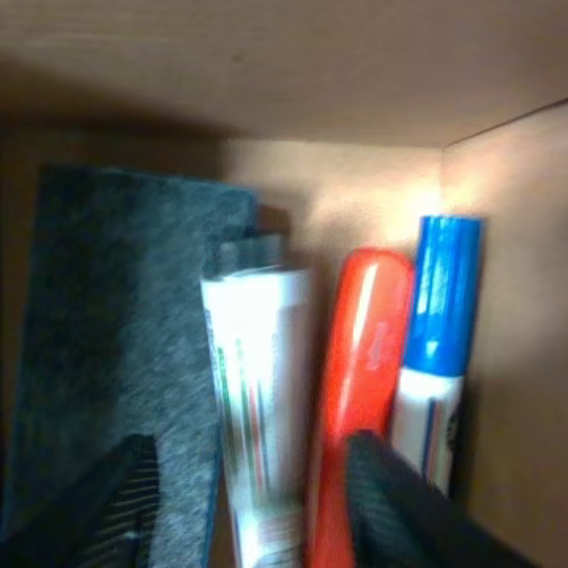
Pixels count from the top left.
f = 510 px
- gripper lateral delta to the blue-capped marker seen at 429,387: right 4.5 cm
